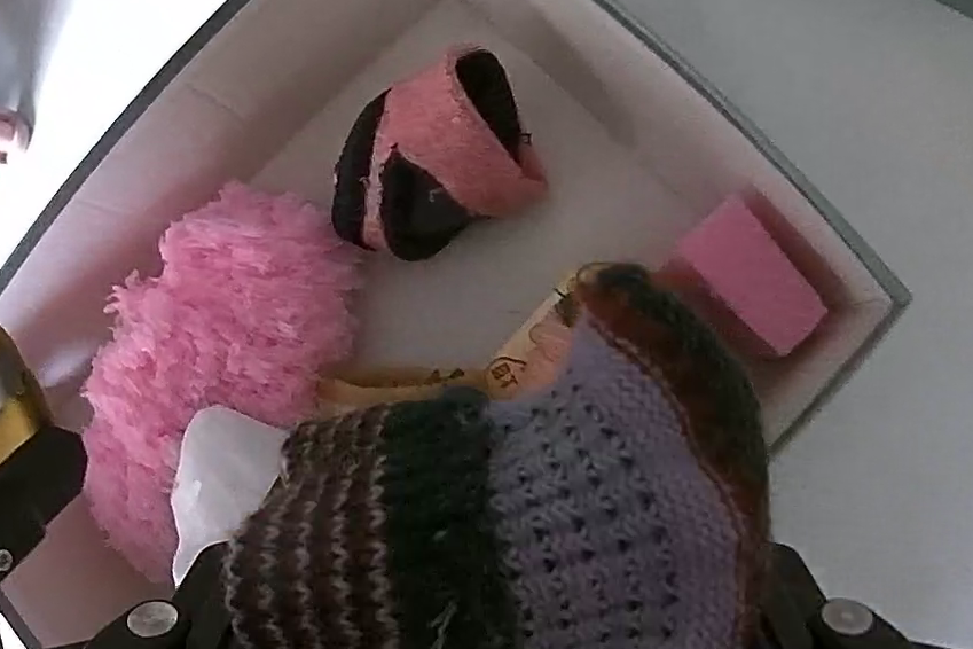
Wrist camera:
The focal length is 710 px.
The striped knitted hat stays where it is. Does the grey-rimmed box at x=880, y=275 need to move up or down in the image to get there? down
For the fluffy pink pom-pom to reach the pink-and-black knitted roll, which vertical direction in the image does it need to move? up
Robot gripper fingers open to 10cm: is the pink-and-black knitted roll narrow enough to fit between them? (Y/N) Y
Look at the striped knitted hat. Is the pink-and-black knitted roll farther from the camera than that, or closer? farther
Would carrying the fluffy pink pom-pom to the striped knitted hat move it farther from the camera or closer to the camera? closer
